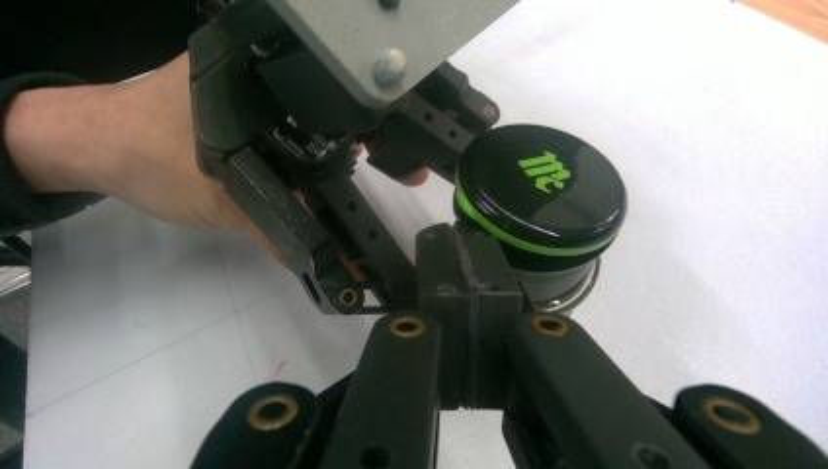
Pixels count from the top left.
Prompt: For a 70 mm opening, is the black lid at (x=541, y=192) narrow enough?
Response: Yes.

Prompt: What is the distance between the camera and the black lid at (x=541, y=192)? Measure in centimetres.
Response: Looks like 8.7 cm.

